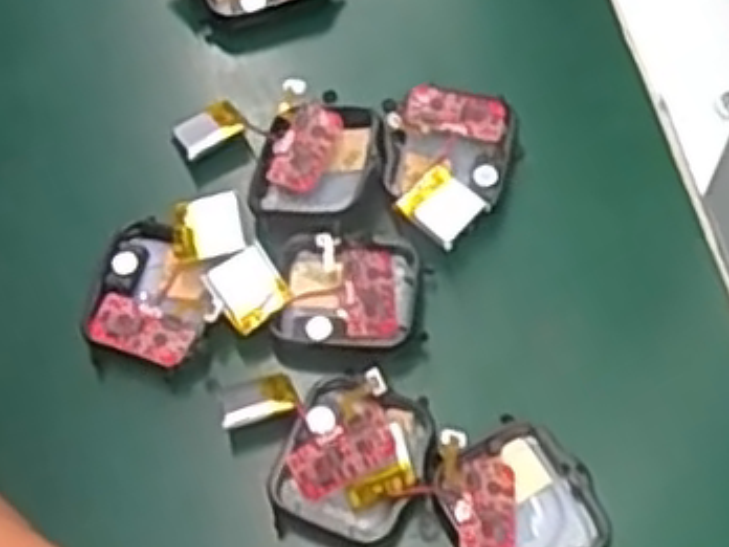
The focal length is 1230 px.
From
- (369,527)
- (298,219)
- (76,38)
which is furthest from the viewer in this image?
(76,38)

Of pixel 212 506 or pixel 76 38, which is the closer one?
pixel 212 506

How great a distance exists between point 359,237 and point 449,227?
27 mm

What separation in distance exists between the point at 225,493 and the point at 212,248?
0.07 m

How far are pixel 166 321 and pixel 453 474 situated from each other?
0.09 m

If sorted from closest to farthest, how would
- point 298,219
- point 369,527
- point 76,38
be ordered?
point 369,527
point 298,219
point 76,38

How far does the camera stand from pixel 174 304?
36.3 centimetres

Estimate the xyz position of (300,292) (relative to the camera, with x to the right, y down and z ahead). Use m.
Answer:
(-0.019, 0.006, 0.362)

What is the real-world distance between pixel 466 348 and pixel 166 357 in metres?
0.09

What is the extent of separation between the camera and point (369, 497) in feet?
1.09

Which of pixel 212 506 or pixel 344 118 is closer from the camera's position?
pixel 212 506

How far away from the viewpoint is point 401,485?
332 millimetres

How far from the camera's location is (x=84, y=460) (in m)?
0.36

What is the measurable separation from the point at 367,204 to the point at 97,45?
0.11m

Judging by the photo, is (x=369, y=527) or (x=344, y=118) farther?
(x=344, y=118)

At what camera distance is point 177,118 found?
398 millimetres

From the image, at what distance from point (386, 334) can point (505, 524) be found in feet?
0.21

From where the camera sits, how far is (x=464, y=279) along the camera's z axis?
1.222 ft

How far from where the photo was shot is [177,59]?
413mm

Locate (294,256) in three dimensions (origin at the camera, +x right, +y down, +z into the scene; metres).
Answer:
(-0.021, -0.005, 0.367)

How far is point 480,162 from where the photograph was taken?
0.38 m

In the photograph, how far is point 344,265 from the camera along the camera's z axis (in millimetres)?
364

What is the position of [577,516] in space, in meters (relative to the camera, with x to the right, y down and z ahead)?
(0.058, 0.066, 0.336)
